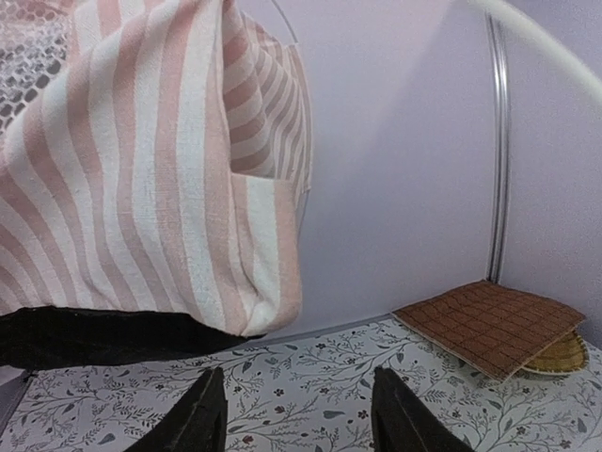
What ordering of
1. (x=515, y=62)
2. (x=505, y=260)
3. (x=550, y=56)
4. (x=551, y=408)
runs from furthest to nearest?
(x=505, y=260) > (x=515, y=62) > (x=550, y=56) > (x=551, y=408)

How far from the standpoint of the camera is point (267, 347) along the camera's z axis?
23.72 inches

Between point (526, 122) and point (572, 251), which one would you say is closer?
point (572, 251)

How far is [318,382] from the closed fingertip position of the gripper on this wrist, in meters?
0.46

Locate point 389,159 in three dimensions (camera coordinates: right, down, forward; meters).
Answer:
(0.186, -0.126, 0.625)

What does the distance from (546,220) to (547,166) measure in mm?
127

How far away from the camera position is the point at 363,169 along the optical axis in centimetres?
61.5

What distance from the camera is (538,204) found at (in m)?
0.62

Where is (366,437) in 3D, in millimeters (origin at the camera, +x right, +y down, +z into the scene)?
(94, 298, 369)

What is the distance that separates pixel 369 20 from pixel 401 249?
0.49m

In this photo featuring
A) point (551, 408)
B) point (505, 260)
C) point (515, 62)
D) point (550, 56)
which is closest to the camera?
point (551, 408)

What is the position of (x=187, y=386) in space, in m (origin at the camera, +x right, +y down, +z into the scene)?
(-0.192, 0.286, 0.486)

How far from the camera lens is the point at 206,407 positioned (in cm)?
7.1

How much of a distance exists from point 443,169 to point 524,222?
0.27m

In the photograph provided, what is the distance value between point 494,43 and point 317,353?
33.05 inches

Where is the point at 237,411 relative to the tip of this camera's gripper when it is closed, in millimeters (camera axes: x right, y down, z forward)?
(-94, 243, 339)

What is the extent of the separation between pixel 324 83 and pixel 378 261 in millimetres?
380

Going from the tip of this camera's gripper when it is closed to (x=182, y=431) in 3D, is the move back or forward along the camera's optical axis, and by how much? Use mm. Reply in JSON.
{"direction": "back", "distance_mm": 36}

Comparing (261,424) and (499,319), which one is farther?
(499,319)

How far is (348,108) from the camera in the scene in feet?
1.90

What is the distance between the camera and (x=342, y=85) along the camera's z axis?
22.32 inches

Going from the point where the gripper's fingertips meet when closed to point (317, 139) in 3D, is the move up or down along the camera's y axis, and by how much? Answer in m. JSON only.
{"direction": "up", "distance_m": 0.203}

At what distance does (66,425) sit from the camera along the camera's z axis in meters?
0.36

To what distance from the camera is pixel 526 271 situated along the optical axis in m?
0.67

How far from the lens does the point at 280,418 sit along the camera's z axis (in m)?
0.42

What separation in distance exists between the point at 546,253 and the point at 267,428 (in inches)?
27.61

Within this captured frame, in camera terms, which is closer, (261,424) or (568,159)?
(261,424)
